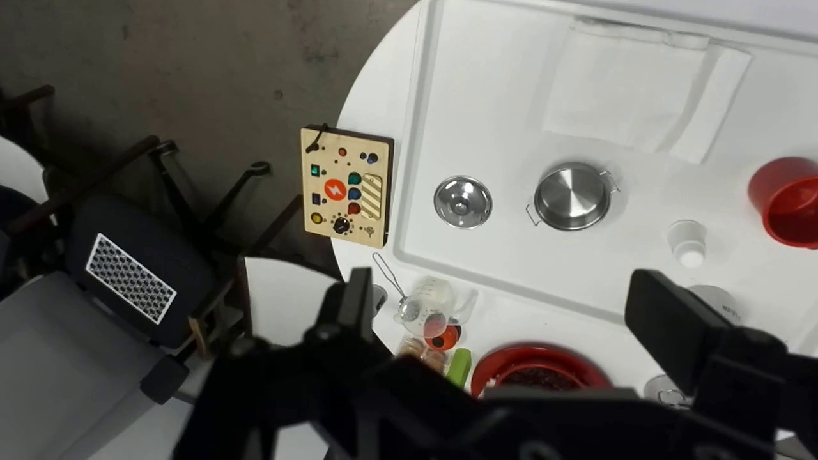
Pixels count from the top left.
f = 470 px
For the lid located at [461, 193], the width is 92 millimetres.
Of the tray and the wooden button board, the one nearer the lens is the tray.
